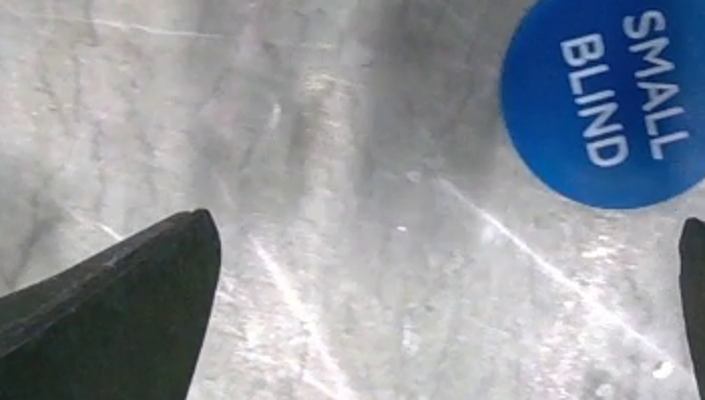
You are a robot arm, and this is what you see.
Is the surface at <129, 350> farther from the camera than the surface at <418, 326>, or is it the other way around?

the surface at <418, 326>

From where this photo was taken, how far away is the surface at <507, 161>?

172 millimeters

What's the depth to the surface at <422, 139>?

172 millimeters

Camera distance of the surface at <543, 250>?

179 millimeters

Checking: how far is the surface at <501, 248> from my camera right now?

180 millimeters

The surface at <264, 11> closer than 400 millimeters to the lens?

yes

